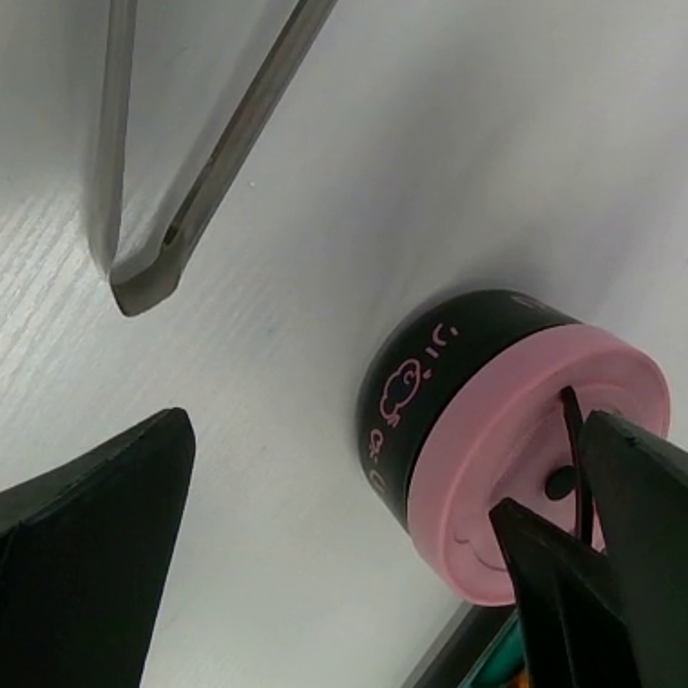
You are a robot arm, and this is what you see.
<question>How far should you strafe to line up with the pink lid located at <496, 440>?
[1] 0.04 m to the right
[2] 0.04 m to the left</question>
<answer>[1] 0.04 m to the right</answer>
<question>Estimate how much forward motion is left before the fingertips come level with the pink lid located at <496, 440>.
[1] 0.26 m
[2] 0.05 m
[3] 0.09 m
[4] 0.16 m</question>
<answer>[2] 0.05 m</answer>
